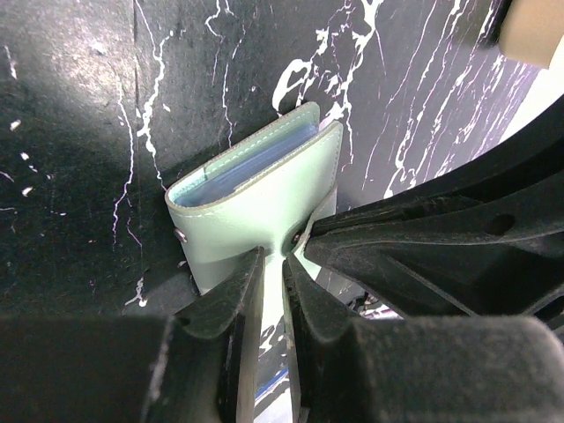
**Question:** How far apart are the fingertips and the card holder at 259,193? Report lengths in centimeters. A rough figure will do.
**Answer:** 4

